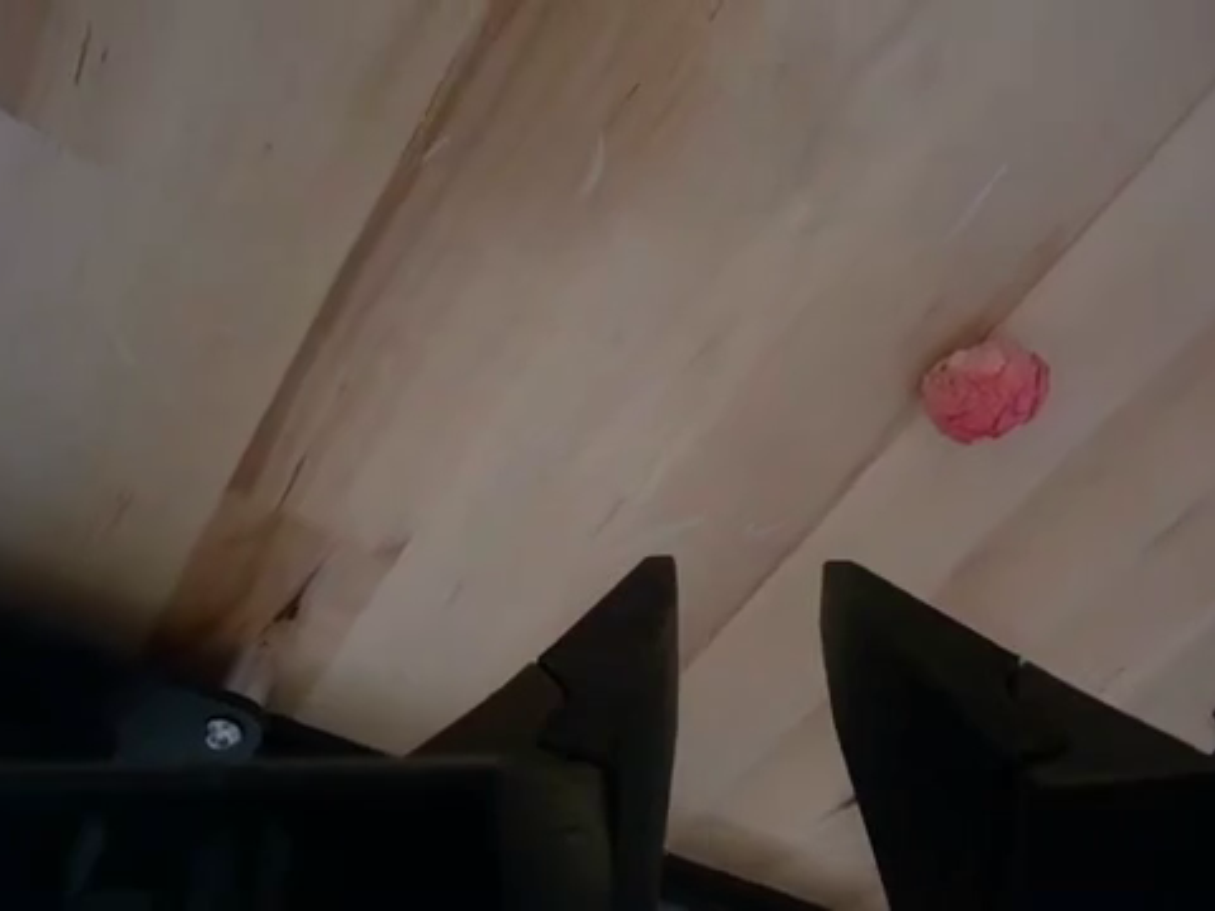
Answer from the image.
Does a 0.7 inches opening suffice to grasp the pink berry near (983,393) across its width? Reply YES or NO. NO.
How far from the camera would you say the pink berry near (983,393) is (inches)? About 7.6 inches.
